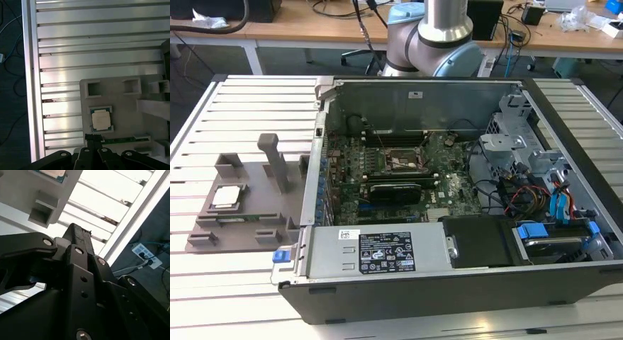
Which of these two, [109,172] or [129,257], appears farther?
[129,257]

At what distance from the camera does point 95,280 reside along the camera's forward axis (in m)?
0.114

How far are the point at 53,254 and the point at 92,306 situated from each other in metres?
0.042

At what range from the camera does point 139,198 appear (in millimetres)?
348

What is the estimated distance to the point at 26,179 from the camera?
31.3 cm

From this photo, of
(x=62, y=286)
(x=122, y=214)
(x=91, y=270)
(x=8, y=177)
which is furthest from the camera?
(x=122, y=214)

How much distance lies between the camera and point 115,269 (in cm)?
146.5

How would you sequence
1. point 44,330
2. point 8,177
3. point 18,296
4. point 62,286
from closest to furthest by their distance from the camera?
point 44,330
point 62,286
point 8,177
point 18,296

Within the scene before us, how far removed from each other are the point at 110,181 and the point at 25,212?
147 mm

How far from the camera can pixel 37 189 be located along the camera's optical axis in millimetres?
323

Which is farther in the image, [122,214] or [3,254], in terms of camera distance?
[122,214]

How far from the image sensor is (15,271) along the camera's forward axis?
3.93 inches

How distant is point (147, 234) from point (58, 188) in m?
1.079

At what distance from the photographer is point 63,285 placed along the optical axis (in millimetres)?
93

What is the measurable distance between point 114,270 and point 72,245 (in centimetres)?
136.7

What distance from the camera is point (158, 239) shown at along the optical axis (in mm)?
1341

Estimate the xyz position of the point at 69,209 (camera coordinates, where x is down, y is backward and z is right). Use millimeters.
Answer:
(-78, -353, -27)

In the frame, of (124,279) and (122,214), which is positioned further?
(122,214)

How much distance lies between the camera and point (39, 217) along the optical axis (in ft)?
1.071

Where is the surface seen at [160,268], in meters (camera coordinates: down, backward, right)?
(0.091, -1.476, 0.506)

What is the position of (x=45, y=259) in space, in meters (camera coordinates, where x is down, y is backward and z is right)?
(0.002, -0.106, -0.020)

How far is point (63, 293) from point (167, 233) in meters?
1.339
